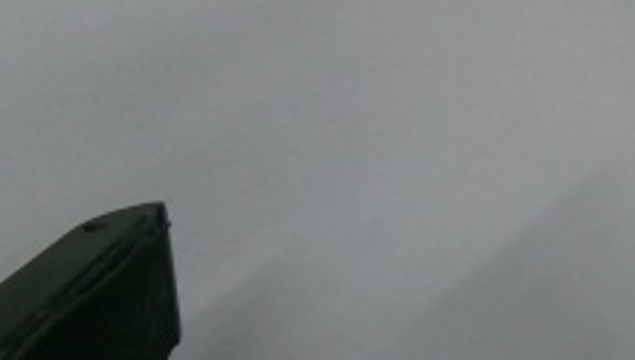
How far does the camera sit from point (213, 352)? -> 117 mm
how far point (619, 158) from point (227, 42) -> 91 mm
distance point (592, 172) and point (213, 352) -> 85 mm
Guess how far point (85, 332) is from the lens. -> 70 mm
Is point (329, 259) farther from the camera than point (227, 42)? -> No
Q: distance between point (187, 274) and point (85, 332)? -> 54 mm
